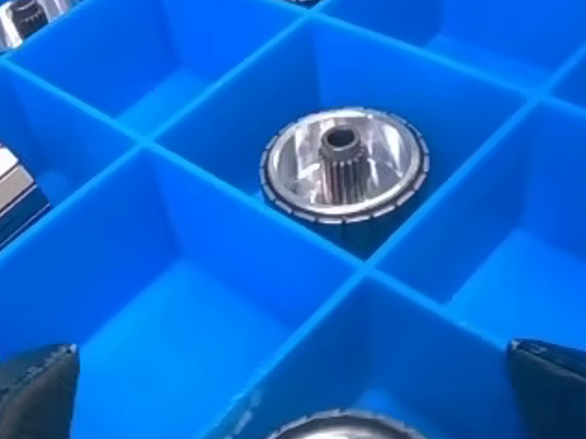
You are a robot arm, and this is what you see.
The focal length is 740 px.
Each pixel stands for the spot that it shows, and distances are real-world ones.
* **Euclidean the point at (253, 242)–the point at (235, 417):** 1.6 in
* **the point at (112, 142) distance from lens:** 6.2 in
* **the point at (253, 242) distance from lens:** 5.5 in
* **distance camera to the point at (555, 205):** 5.9 in
